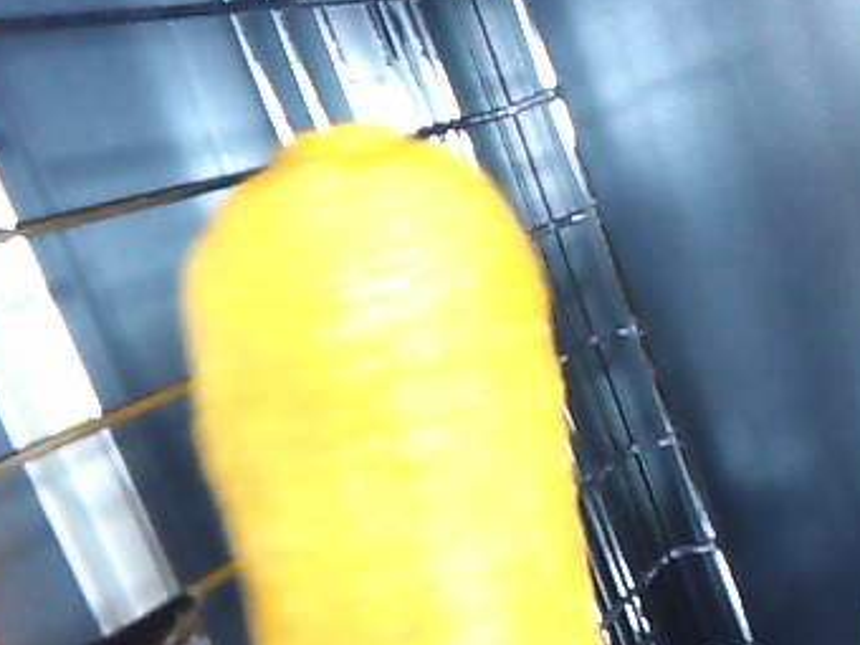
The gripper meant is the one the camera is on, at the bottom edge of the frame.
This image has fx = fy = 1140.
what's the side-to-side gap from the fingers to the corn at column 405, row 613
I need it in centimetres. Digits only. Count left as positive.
1.5
